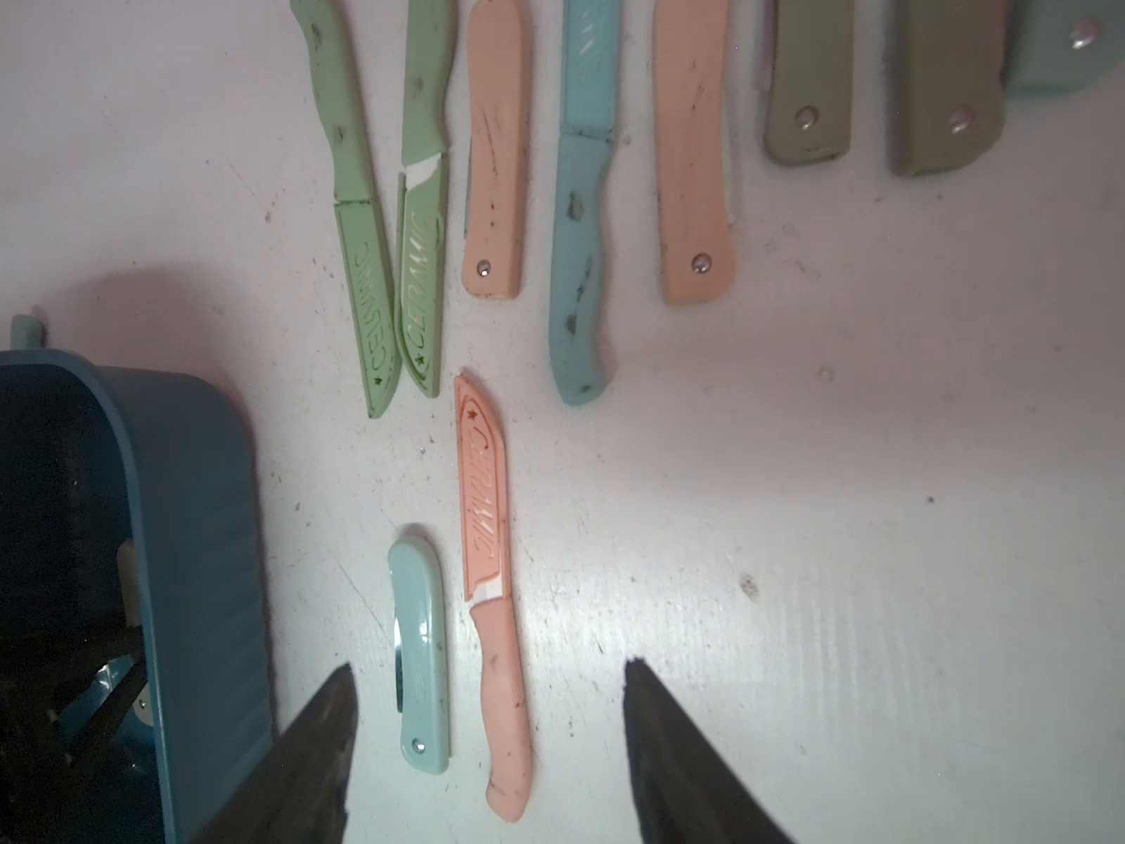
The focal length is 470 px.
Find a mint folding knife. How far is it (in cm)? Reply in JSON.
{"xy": [419, 643], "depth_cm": 20.6}
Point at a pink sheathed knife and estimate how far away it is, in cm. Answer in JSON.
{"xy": [484, 510], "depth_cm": 19.4}
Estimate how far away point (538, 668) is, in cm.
19.7
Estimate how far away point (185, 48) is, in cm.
24.0
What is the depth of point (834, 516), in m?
0.157
